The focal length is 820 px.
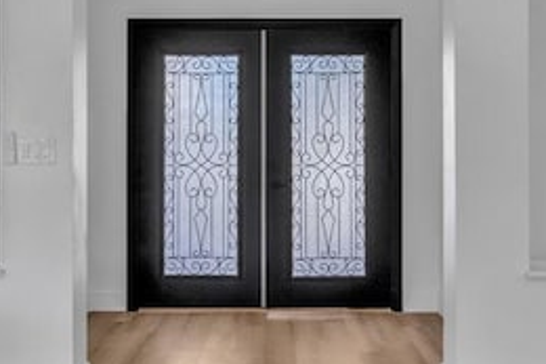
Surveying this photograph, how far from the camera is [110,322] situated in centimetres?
566

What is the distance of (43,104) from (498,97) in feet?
6.32

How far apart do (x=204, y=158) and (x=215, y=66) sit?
696 millimetres

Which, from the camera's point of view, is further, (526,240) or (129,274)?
(129,274)

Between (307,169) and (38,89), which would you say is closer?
(38,89)

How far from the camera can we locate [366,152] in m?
6.16

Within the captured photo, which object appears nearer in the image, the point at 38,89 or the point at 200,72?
the point at 38,89

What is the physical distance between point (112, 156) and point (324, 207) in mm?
1630

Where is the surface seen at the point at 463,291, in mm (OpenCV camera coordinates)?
(800, 457, 3492)

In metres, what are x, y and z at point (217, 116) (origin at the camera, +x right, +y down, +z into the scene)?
(-0.42, -0.49, 6.11)

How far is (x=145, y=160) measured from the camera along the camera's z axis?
6.14 m

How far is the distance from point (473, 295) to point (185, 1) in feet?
11.4

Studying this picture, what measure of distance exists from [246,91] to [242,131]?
0.30m

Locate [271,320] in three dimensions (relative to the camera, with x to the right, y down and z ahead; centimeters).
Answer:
(-1, 95, 567)

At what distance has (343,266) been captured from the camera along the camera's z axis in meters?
6.21

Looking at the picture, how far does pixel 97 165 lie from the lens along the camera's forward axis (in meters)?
6.12

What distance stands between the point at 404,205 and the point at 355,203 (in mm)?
359

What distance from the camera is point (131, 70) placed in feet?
19.9

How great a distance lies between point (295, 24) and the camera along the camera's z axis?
239 inches

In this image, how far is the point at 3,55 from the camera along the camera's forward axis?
3.46 m

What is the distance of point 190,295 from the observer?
6175 millimetres
